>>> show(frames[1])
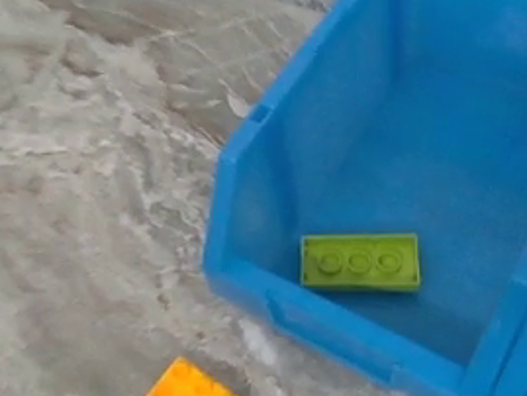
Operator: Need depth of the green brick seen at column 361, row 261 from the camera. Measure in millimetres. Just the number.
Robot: 452
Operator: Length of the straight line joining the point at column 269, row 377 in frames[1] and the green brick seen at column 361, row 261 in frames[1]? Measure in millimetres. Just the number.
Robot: 84
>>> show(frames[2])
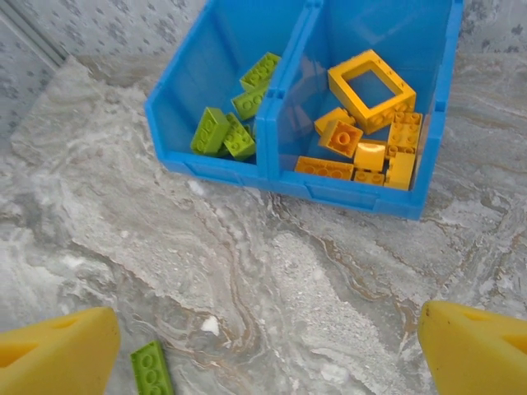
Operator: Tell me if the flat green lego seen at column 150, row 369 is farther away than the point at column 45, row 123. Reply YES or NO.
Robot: NO
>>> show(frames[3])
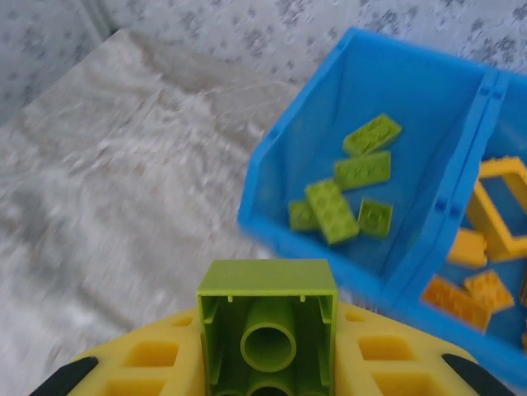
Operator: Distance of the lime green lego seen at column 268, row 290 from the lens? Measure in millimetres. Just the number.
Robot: 72
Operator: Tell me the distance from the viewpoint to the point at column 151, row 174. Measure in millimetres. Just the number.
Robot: 403
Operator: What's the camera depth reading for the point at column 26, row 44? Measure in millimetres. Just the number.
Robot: 503
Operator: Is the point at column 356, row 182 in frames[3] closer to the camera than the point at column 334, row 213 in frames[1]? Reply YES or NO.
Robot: YES
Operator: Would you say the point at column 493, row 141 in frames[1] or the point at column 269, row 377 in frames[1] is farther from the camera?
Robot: point at column 493, row 141 in frames[1]
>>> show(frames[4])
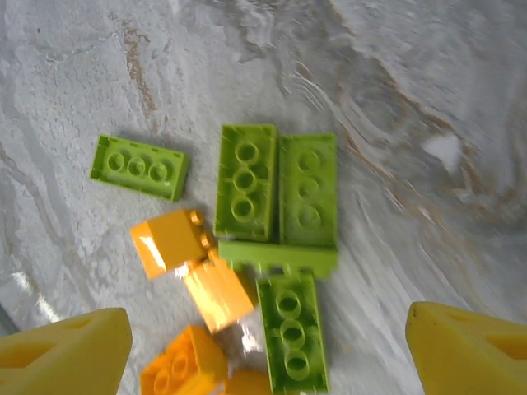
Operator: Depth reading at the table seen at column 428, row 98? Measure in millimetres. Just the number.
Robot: 183
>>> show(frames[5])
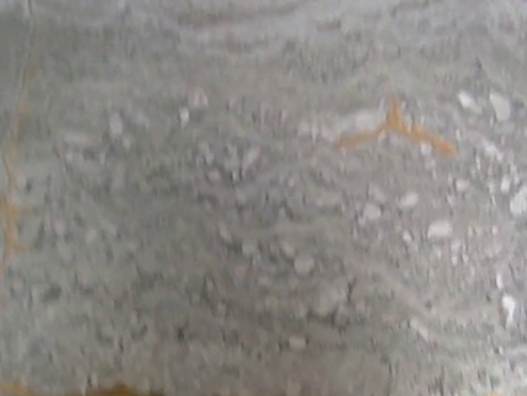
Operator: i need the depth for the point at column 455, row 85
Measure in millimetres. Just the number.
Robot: 100
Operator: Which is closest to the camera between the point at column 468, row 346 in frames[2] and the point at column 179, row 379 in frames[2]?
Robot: point at column 468, row 346 in frames[2]
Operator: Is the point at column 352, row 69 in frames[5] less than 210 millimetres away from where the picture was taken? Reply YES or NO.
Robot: YES
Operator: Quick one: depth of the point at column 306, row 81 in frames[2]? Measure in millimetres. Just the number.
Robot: 362
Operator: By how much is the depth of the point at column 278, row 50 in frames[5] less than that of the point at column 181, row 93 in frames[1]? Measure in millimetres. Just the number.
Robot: 466
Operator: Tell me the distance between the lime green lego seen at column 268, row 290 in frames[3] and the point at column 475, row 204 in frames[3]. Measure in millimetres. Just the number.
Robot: 334
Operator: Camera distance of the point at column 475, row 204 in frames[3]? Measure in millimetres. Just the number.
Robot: 327
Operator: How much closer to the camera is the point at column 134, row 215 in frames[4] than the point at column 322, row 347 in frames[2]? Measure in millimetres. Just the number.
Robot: 87
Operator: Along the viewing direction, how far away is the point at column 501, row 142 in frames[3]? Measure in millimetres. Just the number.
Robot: 342
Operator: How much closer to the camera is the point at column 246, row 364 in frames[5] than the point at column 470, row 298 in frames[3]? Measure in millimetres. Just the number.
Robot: 186
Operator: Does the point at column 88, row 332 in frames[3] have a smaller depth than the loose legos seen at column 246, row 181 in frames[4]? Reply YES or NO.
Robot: NO
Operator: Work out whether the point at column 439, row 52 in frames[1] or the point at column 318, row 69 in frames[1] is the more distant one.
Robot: point at column 439, row 52 in frames[1]
